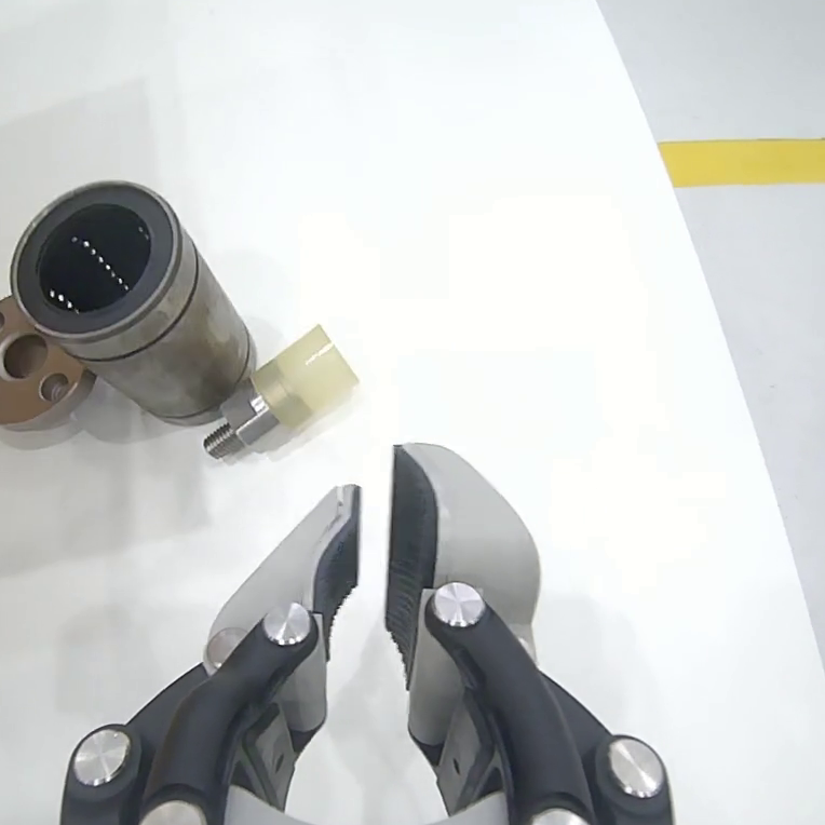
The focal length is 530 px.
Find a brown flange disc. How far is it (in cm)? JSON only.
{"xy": [17, 372], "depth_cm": 20.6}
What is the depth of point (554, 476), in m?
0.193
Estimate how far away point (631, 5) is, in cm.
103.0
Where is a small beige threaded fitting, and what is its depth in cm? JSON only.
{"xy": [292, 389], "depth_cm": 18.5}
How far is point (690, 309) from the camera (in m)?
0.201
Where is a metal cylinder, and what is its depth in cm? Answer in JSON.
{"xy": [131, 303], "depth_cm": 14.4}
